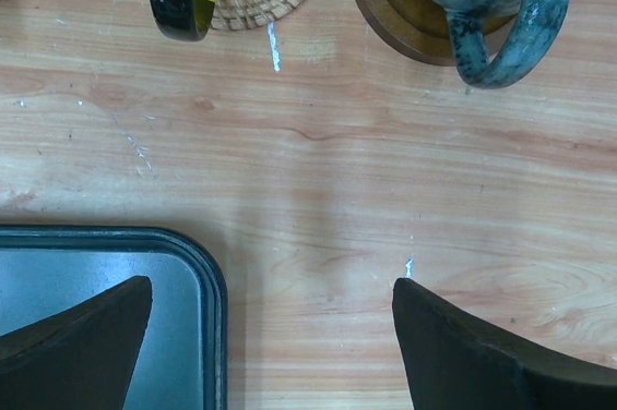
[INFO] the woven coaster at <253, 7> left-right offset: left 0.01 meters
[INFO] the brown coaster at <404, 17> lateral position vs fingertips: right 0.07 meters
